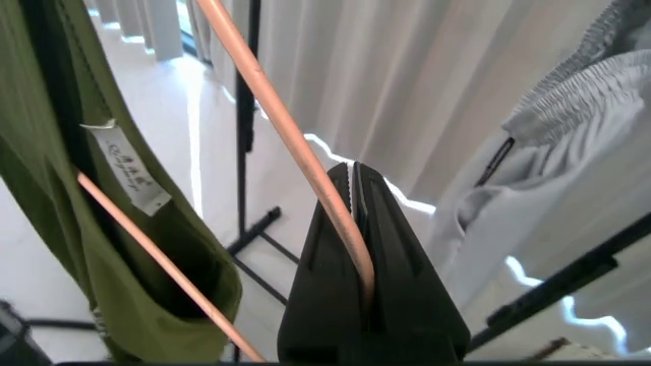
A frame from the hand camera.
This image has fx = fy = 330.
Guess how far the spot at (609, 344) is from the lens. 49.5 inches
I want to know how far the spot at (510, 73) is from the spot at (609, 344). 45.0 inches
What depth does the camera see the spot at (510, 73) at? 38.2 inches
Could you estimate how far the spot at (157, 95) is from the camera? 64.5 inches
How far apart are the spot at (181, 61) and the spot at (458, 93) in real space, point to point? 60.4 inches
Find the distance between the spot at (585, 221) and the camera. 43.8 inches
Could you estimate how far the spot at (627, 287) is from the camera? 45.2 inches
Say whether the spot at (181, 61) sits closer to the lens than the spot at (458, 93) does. no
